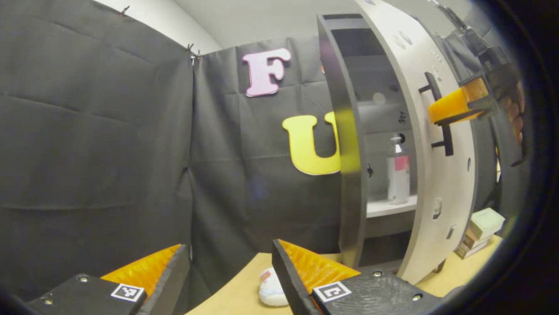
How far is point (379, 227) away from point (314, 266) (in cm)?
77.1

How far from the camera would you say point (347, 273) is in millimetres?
100

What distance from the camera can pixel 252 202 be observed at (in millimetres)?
1070

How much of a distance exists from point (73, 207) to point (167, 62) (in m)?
1.129

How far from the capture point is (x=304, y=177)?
1.038 m

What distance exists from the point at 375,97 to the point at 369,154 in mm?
283

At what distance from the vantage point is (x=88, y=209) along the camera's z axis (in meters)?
0.476

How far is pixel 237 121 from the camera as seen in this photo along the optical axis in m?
1.146

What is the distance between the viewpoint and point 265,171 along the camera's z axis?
1077 mm

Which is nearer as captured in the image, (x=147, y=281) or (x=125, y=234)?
(x=147, y=281)

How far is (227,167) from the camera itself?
110.6 cm

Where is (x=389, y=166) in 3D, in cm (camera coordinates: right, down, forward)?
(33.1, 3.7, 53.6)

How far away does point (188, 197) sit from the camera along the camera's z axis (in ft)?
3.534

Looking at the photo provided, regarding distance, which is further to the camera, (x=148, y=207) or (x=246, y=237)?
(x=246, y=237)

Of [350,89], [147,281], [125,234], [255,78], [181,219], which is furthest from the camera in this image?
[255,78]

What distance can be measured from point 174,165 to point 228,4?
101.32 inches

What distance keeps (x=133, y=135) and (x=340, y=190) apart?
41.95 inches

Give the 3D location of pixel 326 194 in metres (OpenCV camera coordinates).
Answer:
(0.250, 0.215, 1.004)

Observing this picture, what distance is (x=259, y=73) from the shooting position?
3.871 feet

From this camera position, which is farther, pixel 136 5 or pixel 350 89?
pixel 136 5

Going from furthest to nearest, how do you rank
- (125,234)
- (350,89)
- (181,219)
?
1. (181,219)
2. (125,234)
3. (350,89)

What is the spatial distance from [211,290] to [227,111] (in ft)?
4.671

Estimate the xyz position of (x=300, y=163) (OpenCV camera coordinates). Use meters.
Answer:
(0.110, 0.034, 1.032)
